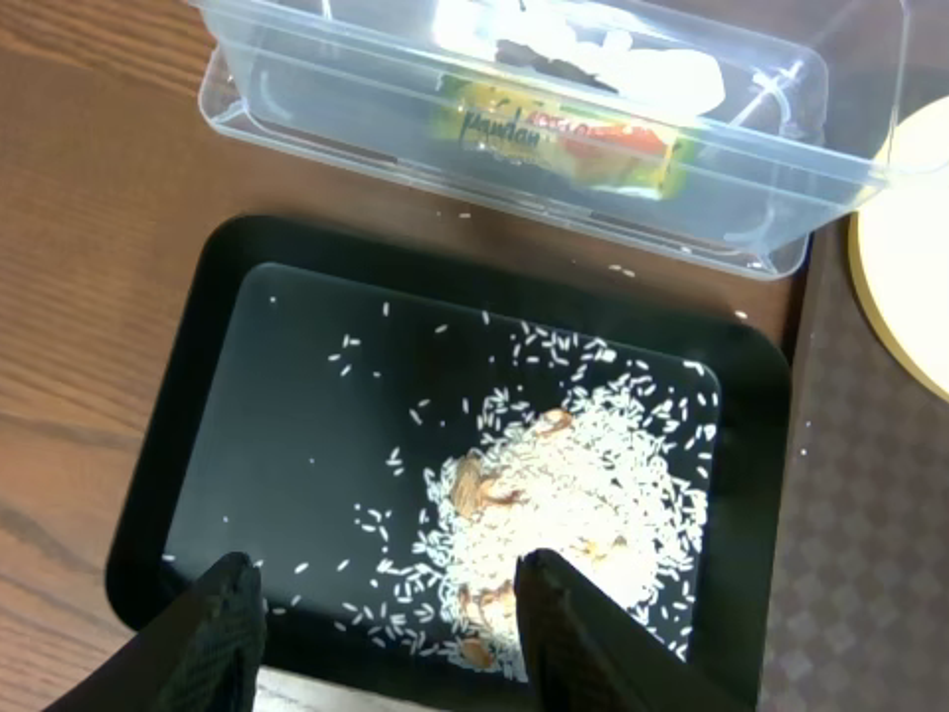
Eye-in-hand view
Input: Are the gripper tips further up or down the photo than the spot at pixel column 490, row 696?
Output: Up.
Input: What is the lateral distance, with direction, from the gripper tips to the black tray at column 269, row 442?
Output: 5.4 cm left.
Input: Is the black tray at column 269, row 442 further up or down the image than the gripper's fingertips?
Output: Up.
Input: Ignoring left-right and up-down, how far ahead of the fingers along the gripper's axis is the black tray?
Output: 19.0 cm.
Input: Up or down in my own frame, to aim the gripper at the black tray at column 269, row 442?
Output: Down.
